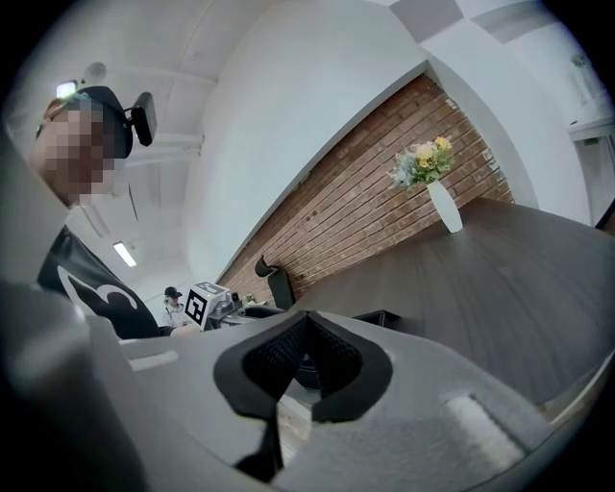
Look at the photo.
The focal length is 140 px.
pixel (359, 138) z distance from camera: 67.8cm
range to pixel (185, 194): 204.9cm
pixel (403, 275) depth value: 46.0cm
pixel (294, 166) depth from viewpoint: 81.8cm
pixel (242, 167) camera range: 106.6cm
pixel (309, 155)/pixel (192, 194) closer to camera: Pixel (309, 155)
